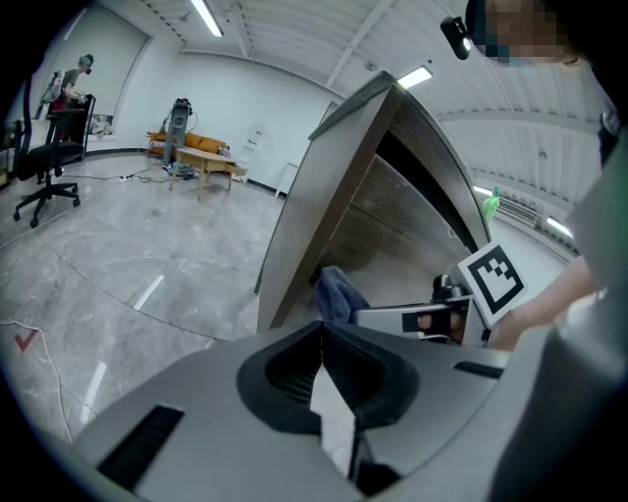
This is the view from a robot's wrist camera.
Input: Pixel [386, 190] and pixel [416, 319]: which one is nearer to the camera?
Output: Pixel [416, 319]
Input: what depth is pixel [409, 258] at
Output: 229 millimeters
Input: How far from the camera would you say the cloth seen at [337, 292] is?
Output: 163 millimeters
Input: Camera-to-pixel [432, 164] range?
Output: 149 millimeters
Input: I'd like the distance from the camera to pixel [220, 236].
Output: 986 millimeters
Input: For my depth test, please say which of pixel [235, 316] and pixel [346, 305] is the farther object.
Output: Pixel [235, 316]
